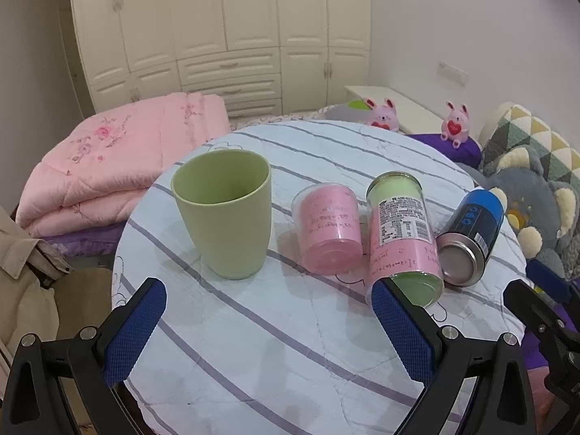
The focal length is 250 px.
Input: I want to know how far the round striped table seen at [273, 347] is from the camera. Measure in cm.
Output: 17.7 cm
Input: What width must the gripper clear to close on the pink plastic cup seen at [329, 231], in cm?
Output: 5.8 cm
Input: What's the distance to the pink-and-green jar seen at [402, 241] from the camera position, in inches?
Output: 6.8 in
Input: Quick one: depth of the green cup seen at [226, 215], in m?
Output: 0.171 m
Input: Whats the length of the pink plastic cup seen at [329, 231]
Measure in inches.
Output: 3.4 in
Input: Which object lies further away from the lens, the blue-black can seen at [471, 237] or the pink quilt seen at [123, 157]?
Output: the pink quilt
